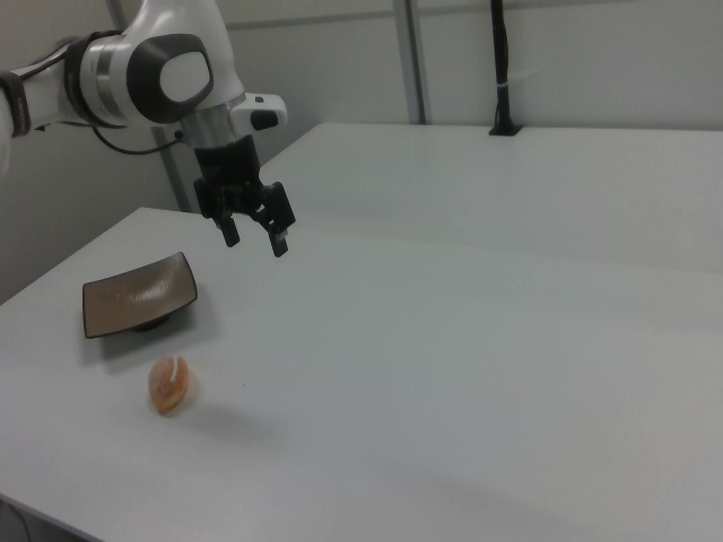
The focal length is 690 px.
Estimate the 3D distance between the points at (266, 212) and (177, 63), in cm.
23.6
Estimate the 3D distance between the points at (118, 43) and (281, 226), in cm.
28.5
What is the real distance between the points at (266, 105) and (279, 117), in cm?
2.2
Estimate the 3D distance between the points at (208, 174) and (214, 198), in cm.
9.5
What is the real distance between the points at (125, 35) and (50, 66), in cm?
9.3
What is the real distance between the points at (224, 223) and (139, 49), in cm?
30.2
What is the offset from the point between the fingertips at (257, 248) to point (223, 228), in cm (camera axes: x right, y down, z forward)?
-4.7, -2.8, 0.1
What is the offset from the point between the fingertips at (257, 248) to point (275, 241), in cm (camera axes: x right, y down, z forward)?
3.1, -0.9, -4.6
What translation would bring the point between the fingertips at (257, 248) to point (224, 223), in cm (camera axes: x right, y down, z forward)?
-4.6, -3.6, 0.2
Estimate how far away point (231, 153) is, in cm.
84.2
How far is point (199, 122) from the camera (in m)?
0.81
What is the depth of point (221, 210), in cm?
92.1
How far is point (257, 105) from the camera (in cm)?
82.7
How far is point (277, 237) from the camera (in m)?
0.90
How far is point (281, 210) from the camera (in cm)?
87.5
